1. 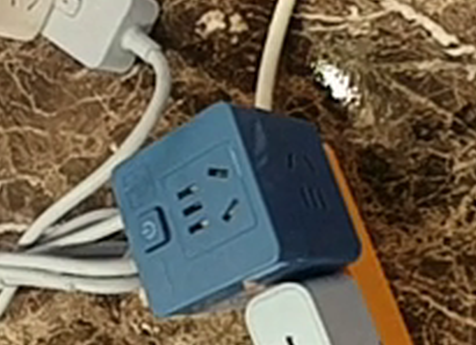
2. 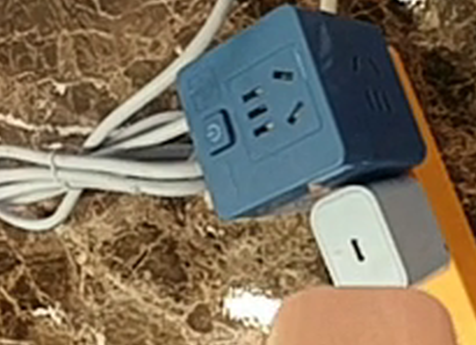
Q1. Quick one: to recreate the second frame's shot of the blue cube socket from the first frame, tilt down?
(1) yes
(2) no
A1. 1

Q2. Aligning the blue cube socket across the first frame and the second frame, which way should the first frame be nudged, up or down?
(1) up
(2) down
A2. 1

